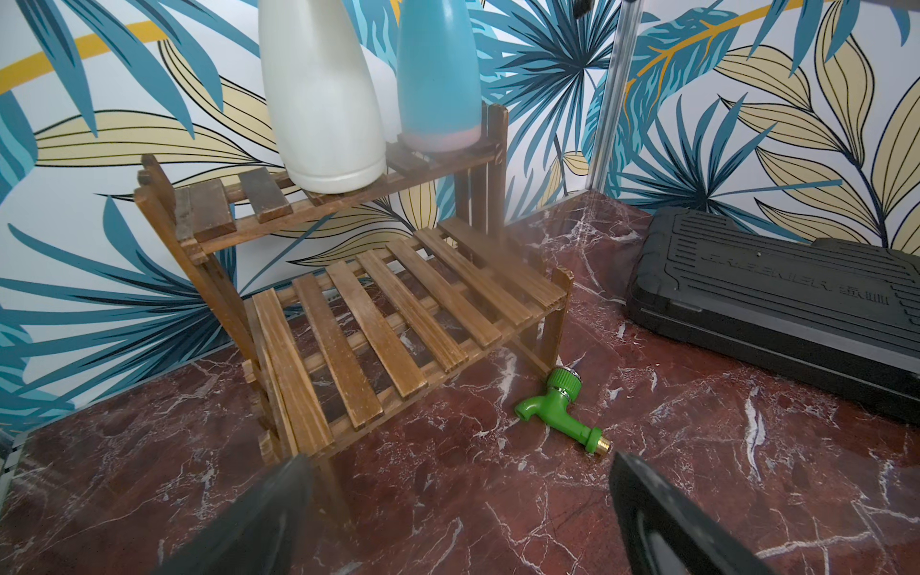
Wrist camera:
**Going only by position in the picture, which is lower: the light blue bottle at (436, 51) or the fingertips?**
The fingertips are lower in the picture.

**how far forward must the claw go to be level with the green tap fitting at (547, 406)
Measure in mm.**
224 mm more.

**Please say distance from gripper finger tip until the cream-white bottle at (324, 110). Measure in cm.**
I estimate 22.5 cm.

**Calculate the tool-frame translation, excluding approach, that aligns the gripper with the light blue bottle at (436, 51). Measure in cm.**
To line the gripper up with the light blue bottle at (436, 51) in its own frame, it should move 2.0 cm to the left and 13.1 cm up.

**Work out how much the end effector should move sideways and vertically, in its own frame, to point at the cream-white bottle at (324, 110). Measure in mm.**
Move the gripper 93 mm to the left and 89 mm up.

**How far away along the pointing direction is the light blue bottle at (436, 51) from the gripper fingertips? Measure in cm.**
26.6 cm from the fingertips.

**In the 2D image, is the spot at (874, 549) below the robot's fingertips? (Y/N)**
Y.

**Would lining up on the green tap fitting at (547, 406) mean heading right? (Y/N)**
Y

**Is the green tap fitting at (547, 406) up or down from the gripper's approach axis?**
To aim directly at the green tap fitting at (547, 406), the end effector must shift, in its own frame, down.

